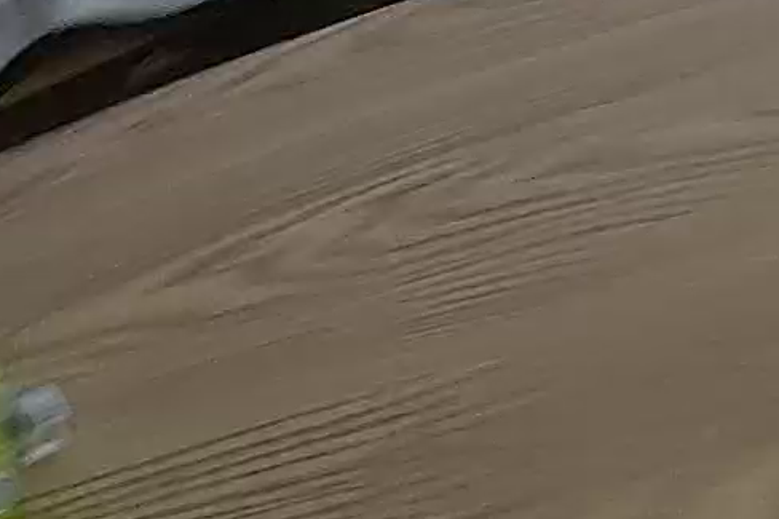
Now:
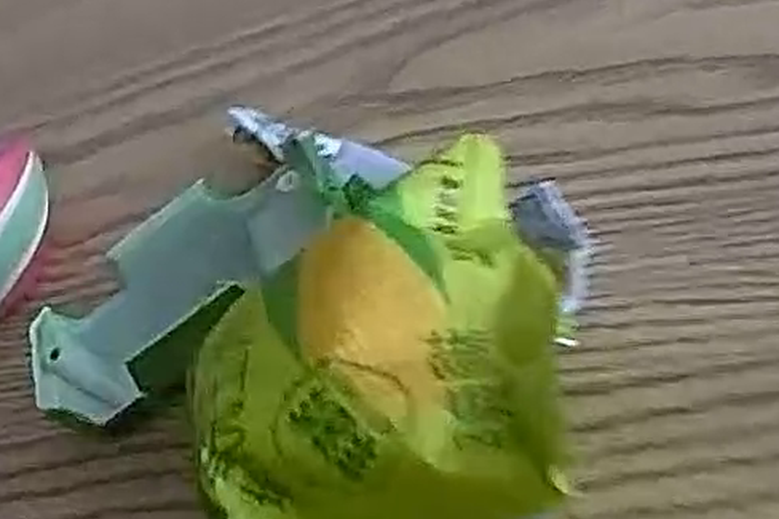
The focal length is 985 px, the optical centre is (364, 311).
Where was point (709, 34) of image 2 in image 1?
[148, 303]
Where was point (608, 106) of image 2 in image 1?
[90, 348]
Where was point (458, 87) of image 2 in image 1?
[24, 345]
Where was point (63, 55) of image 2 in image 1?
out of view
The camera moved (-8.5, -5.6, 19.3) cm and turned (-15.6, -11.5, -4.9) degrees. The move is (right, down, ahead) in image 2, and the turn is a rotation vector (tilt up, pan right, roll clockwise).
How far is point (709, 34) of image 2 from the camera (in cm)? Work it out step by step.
Match in image 1: (148, 303)
Lens distortion: too large to triangulate
Depth by eye ≈ 21.5 cm
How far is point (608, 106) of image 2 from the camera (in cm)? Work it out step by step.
Match in image 1: (90, 348)
Lens distortion: too large to triangulate
Depth by eye ≈ 21.5 cm
